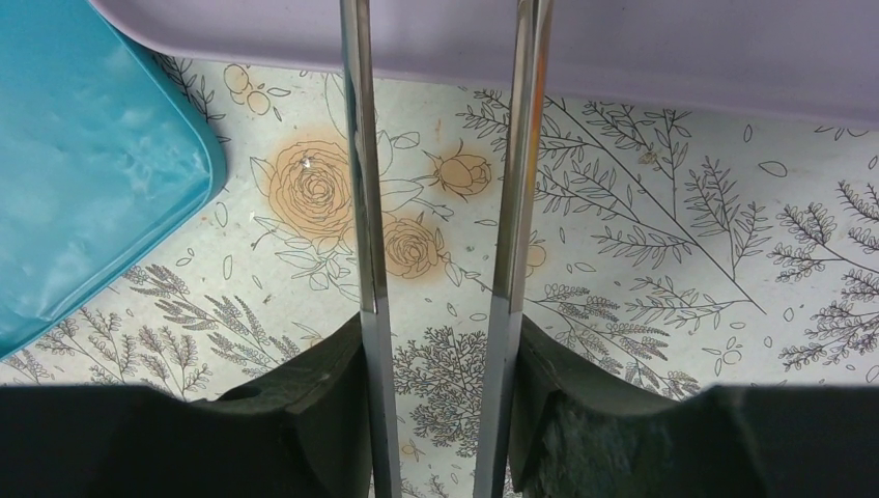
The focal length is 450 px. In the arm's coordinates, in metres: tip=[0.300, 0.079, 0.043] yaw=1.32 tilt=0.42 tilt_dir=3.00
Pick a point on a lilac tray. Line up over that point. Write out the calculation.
Lilac tray: pixel (767, 57)
Spot straight below the gripper: (446, 256)
Offset right in the picture ≈ 0.103 m
Offset up in the picture ≈ 0.076 m
Picture right, in the arm's axes = (cos(yaw), sin(yaw)) = (cos(1.32), sin(1.32)) = (0.248, 0.969)
Picture up, in the arm's axes = (-sin(yaw), cos(yaw)) = (-0.969, 0.248)
Move = offset right · picture right + offset up · picture up = 0.103 · (0.248, 0.969) + 0.076 · (-0.969, 0.248) = (-0.048, 0.119) m
Goal = tip + move = (0.300, 0.079) + (-0.048, 0.119) = (0.252, 0.198) m
Length of the move = √((-0.048)² + 0.119²) = 0.128 m
Lined up before moving (within 0.02 m)? 0.128 ≥ 0.02, so no
